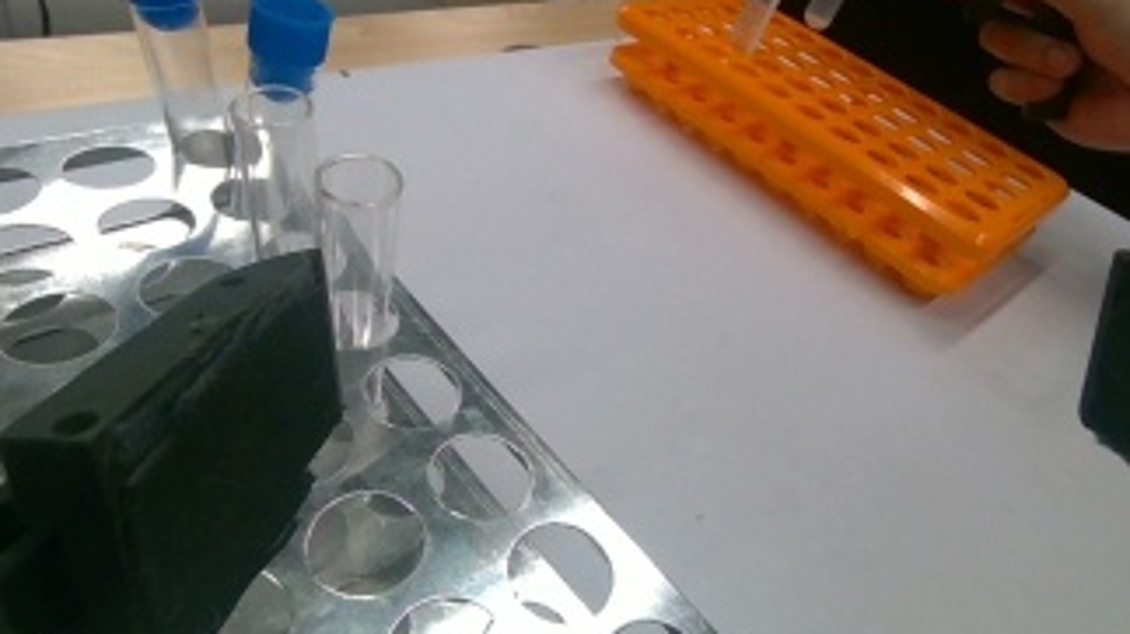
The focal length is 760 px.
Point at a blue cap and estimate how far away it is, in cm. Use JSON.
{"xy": [292, 19], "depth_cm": 15.4}
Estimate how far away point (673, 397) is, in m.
0.27
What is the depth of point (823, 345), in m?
0.32
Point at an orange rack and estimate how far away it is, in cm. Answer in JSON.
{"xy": [914, 187], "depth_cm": 35.3}
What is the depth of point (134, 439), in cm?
5.7
